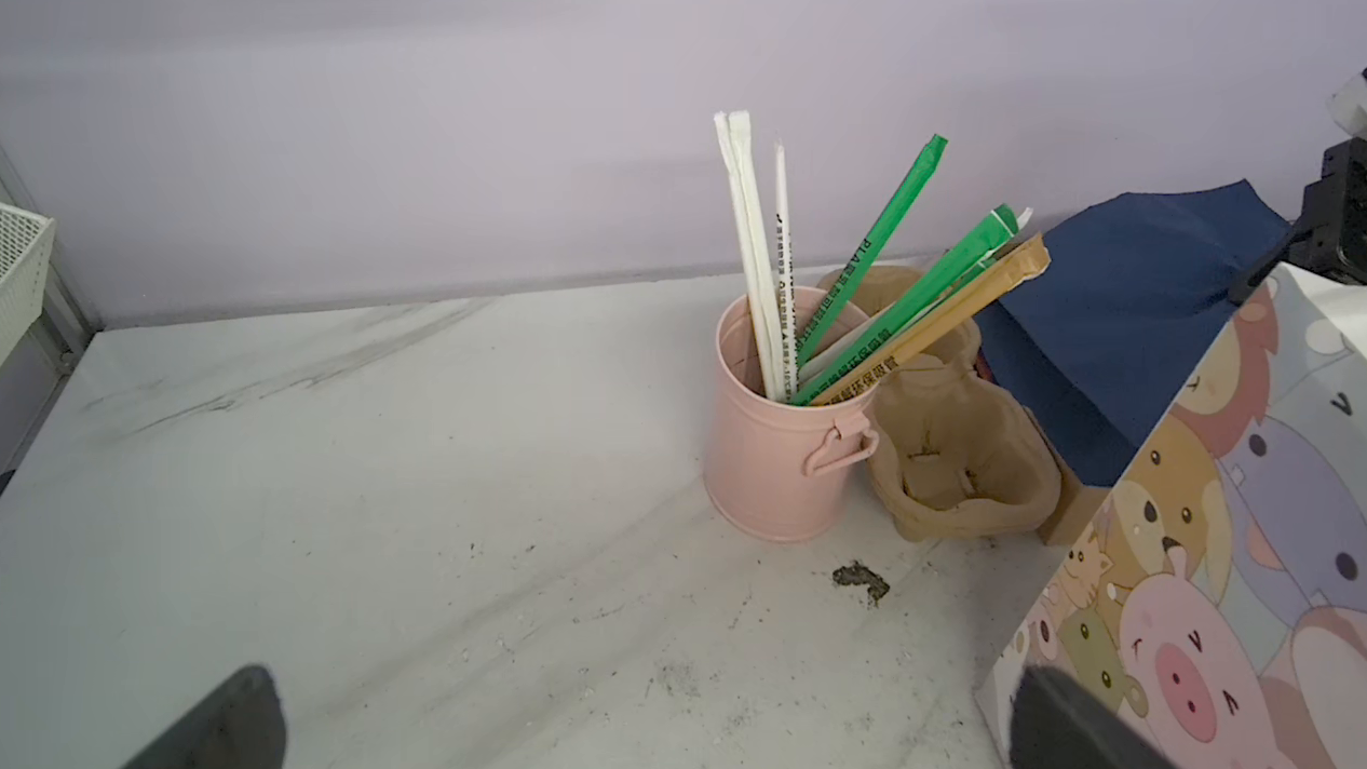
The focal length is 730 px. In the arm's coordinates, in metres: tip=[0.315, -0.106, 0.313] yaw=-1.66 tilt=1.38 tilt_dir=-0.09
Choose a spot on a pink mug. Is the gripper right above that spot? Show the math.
Pink mug: pixel (779, 453)
Going straight down, the gripper lands: below the picture
Gap right in the picture: about 0.073 m
Gap up in the picture: about 0.222 m
Picture right, in the arm's axes = (cos(yaw), sin(yaw)) = (cos(-1.66), sin(-1.66)) = (-0.089, -0.996)
Picture up, in the arm's axes = (-sin(yaw), cos(yaw)) = (0.996, -0.089)
Move = gap right * picture right + gap up * picture up = 0.073 * (-0.089, -0.996) + 0.222 * (0.996, -0.089) = (0.215, -0.092) m
Target = tip + move = (0.315, -0.106) + (0.215, -0.092) = (0.530, -0.198) m
Length of the move = sqrt(0.215^2 + (-0.092)^2) = 0.234 m
Lined up (within 0.02 m)? 0.234 >= 0.02, so no
